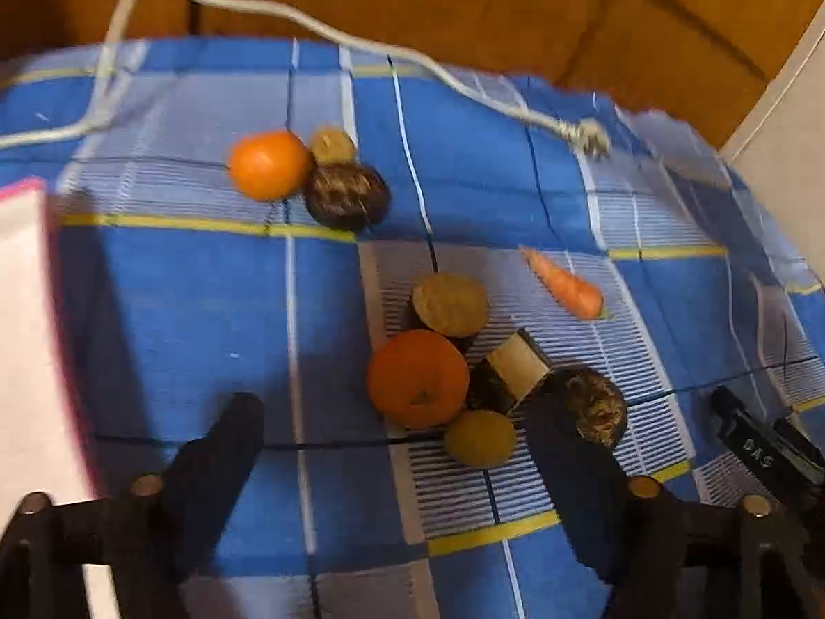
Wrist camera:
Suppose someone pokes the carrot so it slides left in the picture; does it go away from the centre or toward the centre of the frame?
toward the centre
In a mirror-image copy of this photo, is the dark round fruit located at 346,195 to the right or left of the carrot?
right
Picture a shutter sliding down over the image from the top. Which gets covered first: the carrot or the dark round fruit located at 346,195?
the dark round fruit
